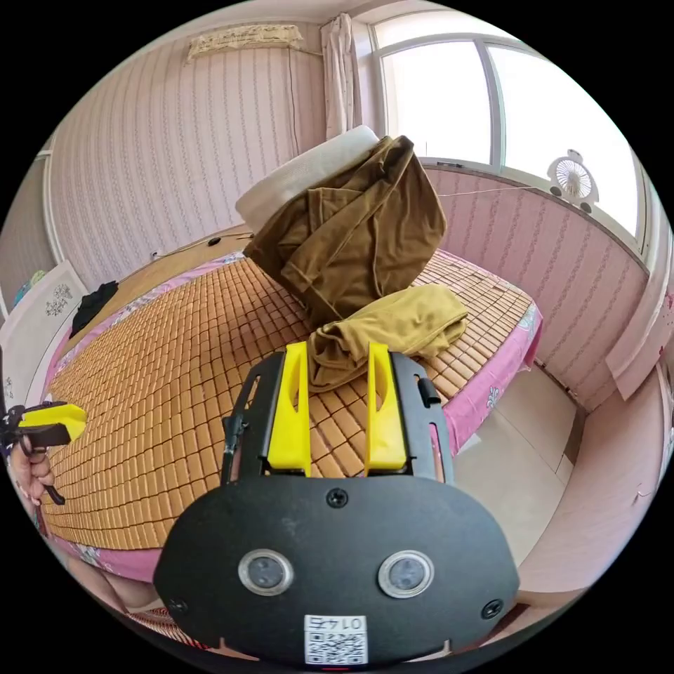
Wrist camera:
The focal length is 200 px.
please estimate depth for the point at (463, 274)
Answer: 48.5 cm
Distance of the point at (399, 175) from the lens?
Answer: 21.1 cm
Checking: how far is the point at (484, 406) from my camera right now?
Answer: 24.5 cm
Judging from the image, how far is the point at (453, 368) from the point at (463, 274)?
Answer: 36.7 cm
